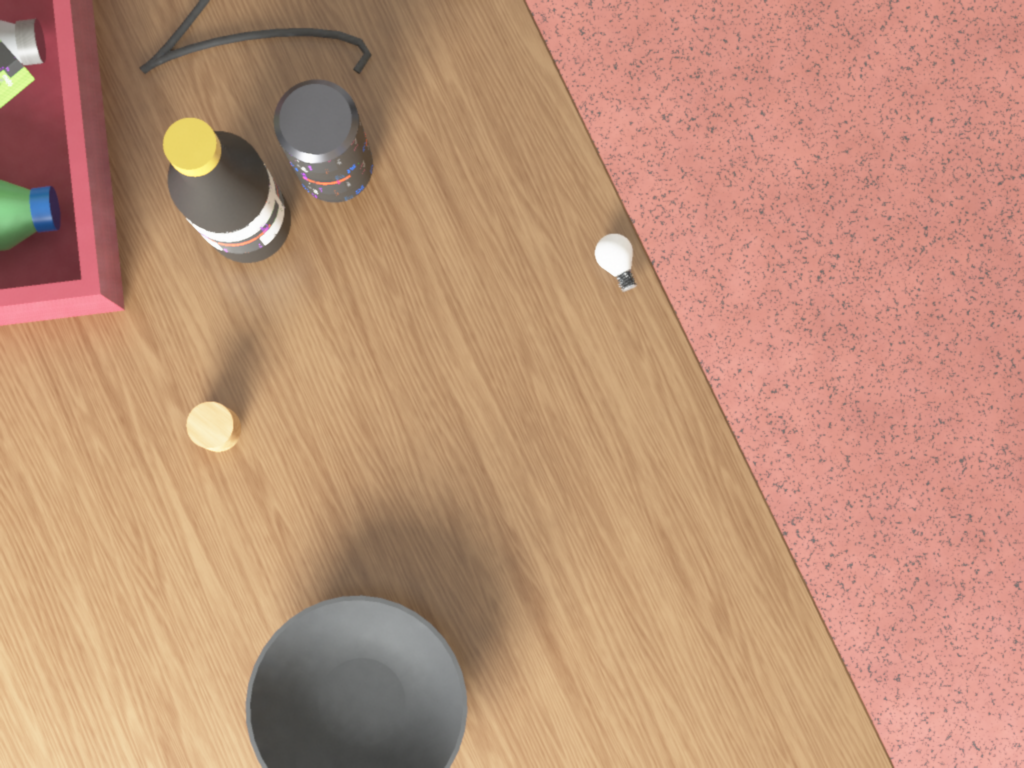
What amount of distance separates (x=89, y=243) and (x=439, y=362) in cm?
24.7

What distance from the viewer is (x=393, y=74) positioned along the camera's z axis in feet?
4.113

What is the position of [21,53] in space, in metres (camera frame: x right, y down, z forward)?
(-0.332, -0.224, 1.215)

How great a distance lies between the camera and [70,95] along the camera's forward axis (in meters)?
1.175

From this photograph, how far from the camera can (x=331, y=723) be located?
3.958 feet

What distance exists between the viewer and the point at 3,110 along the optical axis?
4.091 feet

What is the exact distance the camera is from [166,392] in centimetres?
123.1

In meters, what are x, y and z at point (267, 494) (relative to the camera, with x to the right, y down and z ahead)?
(-0.167, 0.075, 1.225)

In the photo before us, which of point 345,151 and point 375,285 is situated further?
point 375,285

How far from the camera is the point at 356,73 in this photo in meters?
1.254

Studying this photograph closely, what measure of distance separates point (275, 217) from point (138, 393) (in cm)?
16.4

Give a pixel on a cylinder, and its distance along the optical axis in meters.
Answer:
[213,426], 1.192 meters

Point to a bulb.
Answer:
[617, 259]

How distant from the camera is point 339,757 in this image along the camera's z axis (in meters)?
1.203

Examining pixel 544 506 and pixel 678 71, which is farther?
pixel 678 71

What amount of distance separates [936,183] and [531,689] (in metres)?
0.922

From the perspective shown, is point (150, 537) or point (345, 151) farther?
point (150, 537)

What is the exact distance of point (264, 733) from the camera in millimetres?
1176

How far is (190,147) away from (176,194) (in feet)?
0.274
